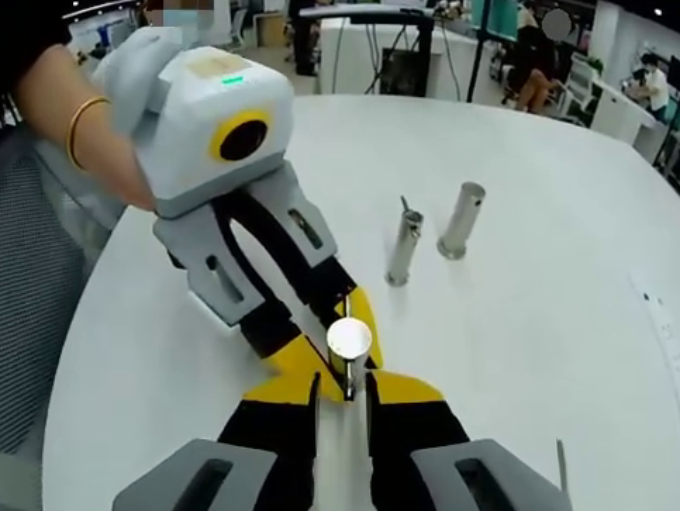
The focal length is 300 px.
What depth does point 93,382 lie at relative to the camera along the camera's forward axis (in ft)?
0.491

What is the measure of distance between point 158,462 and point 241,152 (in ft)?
0.610

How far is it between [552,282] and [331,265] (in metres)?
0.211

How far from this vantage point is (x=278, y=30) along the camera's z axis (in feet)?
12.102

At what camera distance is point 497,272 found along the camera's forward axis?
232mm

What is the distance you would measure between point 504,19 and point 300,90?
207.8 cm

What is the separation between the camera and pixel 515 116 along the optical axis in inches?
19.67

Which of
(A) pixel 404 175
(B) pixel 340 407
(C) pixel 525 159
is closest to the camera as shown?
(B) pixel 340 407

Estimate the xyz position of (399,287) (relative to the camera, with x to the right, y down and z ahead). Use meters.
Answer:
(0.045, 0.025, 0.221)

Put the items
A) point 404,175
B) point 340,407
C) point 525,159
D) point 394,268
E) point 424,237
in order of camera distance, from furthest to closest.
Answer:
point 525,159 → point 404,175 → point 424,237 → point 394,268 → point 340,407

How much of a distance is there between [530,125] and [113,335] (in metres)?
0.712

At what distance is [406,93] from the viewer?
1.883m

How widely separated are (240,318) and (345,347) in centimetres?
4.9

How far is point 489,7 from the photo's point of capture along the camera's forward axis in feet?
3.373

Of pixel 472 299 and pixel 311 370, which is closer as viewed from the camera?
pixel 311 370

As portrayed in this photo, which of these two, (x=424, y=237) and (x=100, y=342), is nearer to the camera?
(x=100, y=342)

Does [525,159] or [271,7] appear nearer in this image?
[525,159]

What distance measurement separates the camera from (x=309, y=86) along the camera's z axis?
8.916 ft

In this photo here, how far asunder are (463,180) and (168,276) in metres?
0.323

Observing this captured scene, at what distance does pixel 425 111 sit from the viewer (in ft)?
1.496

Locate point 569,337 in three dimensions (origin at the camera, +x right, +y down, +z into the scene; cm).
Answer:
(19.1, 7.0, 18.7)

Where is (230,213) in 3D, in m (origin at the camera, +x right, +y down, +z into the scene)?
(-0.062, -0.023, 0.159)

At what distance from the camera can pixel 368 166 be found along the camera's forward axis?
1.081 ft
